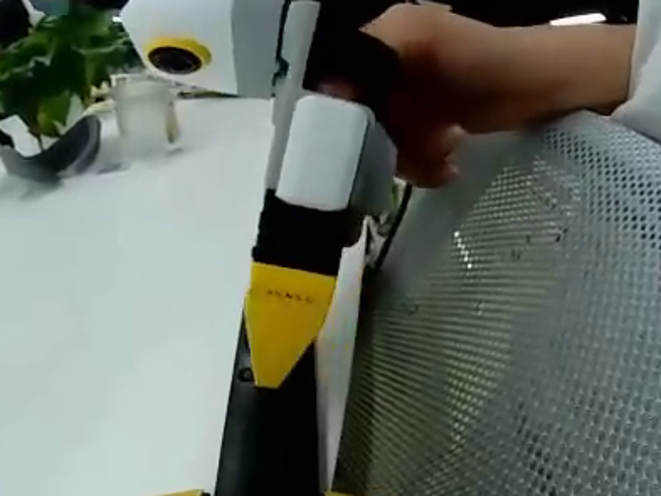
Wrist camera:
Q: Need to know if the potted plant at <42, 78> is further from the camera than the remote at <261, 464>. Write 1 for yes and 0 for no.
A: 1
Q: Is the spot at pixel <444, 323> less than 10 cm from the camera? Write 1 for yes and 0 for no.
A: 0
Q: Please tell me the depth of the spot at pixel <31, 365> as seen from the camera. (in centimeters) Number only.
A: 14
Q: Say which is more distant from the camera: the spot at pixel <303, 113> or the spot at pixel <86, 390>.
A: spot at pixel <86, 390>
